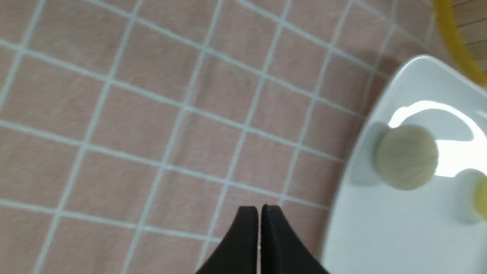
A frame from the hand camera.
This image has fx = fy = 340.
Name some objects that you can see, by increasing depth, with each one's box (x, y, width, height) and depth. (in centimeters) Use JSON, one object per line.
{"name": "beige round object", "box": [374, 125, 64, 65], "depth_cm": 26.0}
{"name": "white tray", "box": [322, 56, 165, 218], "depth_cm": 29.6}
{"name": "yellow basket", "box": [434, 0, 53, 87], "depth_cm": 30.9}

